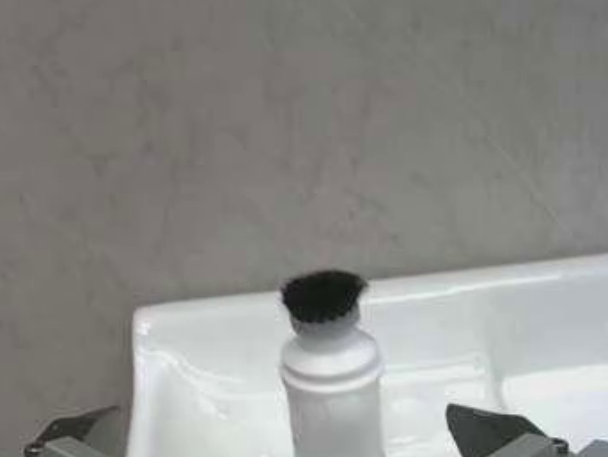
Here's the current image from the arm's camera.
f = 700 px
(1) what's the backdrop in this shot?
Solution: A plain grey wall with faint marbled streaks.
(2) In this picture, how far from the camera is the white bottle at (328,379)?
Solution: 10.0 inches.
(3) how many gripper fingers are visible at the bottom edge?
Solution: Two, one on the left and one on the right.
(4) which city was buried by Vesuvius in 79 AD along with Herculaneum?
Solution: Pompeii
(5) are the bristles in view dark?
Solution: Yes, the bristles are black.
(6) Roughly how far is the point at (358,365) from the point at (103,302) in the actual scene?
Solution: 8.9 inches.
